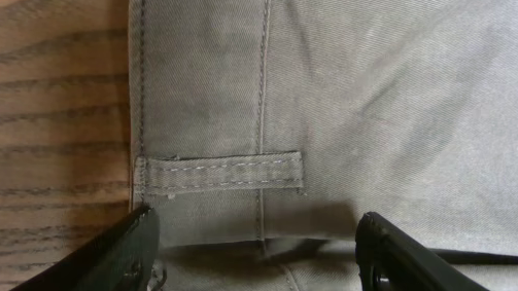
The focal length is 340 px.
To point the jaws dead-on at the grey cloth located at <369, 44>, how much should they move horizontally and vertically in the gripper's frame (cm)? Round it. 4 cm right and 4 cm up, roughly.
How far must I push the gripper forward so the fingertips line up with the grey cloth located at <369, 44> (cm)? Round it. Roughly 4 cm.
